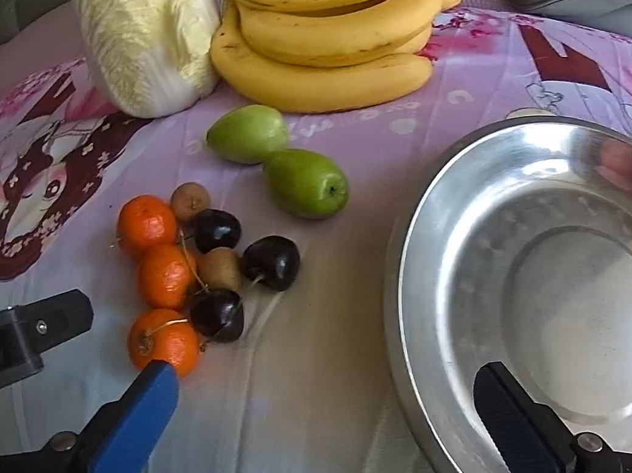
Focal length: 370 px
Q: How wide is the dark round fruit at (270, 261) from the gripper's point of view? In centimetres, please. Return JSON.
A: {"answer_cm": 2.8}
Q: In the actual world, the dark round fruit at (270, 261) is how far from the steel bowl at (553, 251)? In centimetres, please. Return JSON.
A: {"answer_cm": 15.5}
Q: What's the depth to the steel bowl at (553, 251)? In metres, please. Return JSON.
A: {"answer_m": 0.181}
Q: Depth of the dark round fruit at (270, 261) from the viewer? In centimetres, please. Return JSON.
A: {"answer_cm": 18.1}
